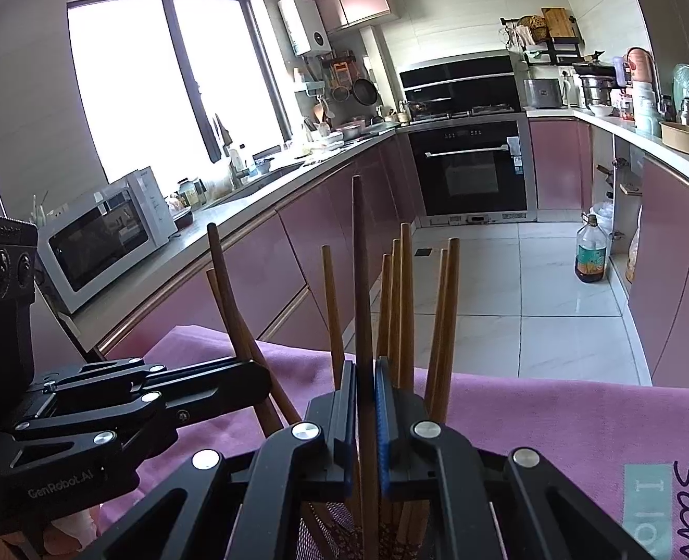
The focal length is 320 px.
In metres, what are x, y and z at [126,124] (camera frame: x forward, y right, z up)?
(1.095, -1.013, 0.723)

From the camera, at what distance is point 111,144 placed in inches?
41.04

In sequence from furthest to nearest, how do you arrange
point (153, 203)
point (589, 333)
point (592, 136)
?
point (592, 136), point (589, 333), point (153, 203)

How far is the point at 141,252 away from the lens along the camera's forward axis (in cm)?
77.2

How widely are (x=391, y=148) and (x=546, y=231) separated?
1.17m

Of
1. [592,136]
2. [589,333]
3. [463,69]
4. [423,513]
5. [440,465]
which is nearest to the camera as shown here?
[440,465]

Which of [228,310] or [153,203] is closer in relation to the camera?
[228,310]

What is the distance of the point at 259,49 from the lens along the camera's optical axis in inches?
70.21

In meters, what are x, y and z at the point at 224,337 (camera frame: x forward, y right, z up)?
(0.456, -0.182, -0.085)

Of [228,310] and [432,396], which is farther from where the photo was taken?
[228,310]

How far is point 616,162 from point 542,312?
31.12 inches

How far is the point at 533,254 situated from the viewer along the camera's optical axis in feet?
5.32

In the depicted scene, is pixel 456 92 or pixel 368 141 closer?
pixel 368 141

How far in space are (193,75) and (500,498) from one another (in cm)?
198.3

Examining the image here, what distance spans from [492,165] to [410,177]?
23.18 inches

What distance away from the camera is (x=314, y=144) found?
1822mm

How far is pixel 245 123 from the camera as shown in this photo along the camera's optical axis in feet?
5.92

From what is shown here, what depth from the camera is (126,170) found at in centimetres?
113.0

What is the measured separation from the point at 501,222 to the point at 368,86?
60.56 inches

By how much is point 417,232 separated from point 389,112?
3.332 feet

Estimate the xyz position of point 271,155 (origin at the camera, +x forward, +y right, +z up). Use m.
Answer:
(1.786, -0.442, 0.745)

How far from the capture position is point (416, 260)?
1.98m

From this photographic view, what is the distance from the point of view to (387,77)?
2223 millimetres
